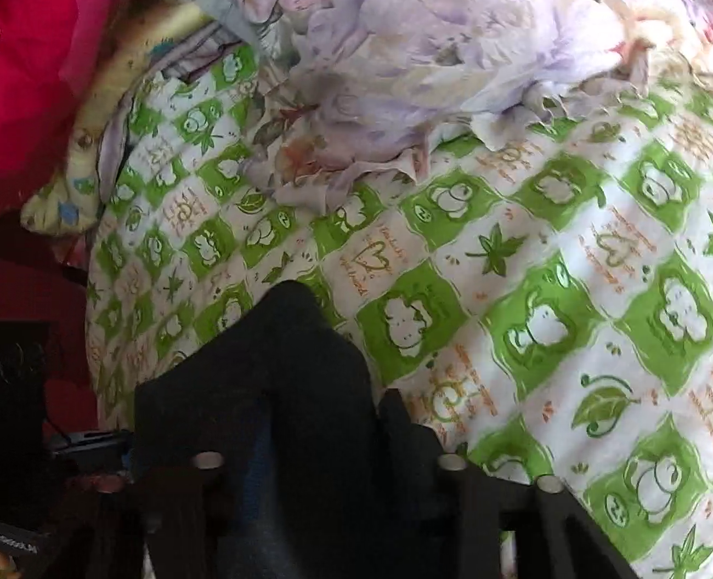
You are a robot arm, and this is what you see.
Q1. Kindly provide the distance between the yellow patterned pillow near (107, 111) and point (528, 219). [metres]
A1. About 0.325 metres.

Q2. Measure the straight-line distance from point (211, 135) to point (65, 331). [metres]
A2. About 0.278 metres.

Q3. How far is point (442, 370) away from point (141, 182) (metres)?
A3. About 0.280 metres.

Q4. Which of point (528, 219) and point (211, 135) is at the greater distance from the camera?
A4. Point (211, 135).

